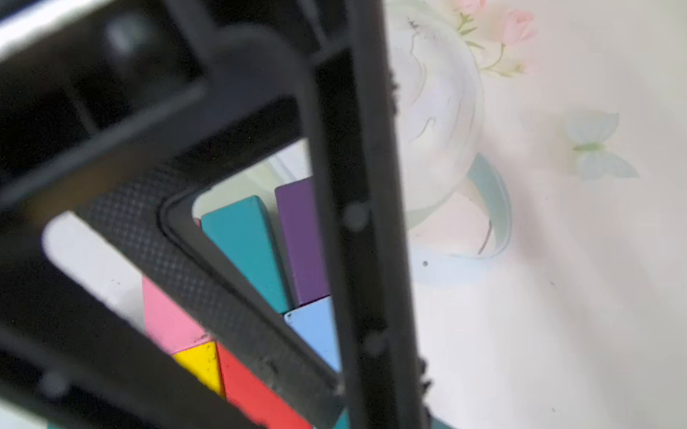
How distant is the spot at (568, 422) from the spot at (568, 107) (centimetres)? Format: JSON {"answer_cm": 15.6}
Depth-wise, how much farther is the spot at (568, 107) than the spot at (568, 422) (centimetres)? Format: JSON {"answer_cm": 6.8}
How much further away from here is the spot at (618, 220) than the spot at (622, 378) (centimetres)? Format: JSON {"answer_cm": 3.1}
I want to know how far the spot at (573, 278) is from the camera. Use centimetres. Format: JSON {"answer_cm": 21.1}
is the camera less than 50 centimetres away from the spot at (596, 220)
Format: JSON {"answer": true}
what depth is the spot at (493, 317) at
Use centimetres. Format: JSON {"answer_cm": 21.1}
